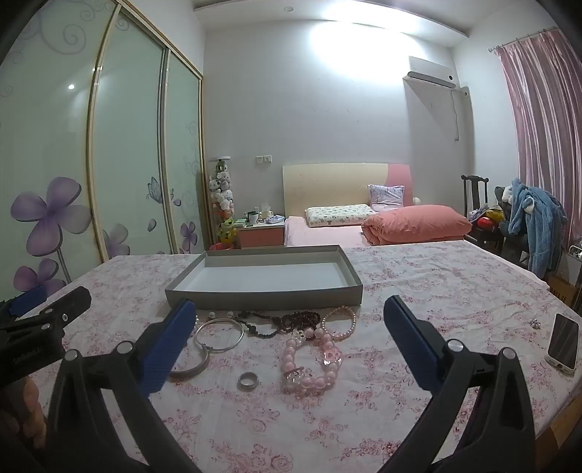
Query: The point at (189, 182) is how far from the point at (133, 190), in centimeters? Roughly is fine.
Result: They're about 85 centimeters apart.
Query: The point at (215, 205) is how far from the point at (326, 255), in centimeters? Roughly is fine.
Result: They're about 201 centimeters apart.
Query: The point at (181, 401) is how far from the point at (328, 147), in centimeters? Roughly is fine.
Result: They're about 248 centimeters apart.
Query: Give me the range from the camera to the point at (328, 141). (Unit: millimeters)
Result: 2290 millimeters, roughly.
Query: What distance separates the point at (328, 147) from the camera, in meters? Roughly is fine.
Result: 2.31 meters.
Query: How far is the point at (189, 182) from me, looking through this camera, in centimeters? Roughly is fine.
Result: 199 centimeters from the camera.
